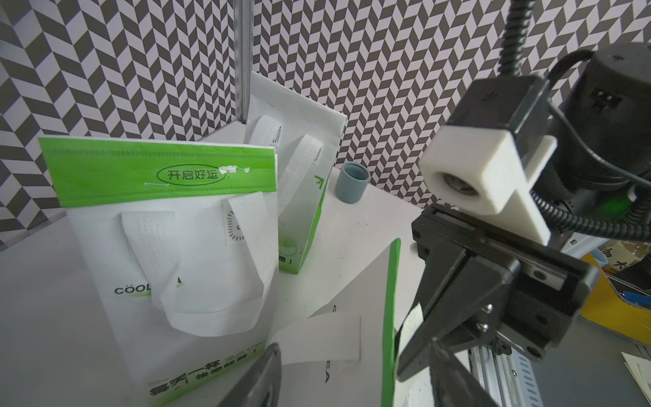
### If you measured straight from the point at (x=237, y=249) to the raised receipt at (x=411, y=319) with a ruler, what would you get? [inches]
Around 5.3 inches

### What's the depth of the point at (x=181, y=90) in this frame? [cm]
Around 45.9 centimetres

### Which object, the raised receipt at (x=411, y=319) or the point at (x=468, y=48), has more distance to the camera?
The point at (x=468, y=48)

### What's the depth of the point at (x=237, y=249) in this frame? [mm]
Around 178 millimetres

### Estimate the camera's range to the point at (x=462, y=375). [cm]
Around 7.1 centimetres

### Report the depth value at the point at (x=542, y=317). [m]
Around 0.135 metres

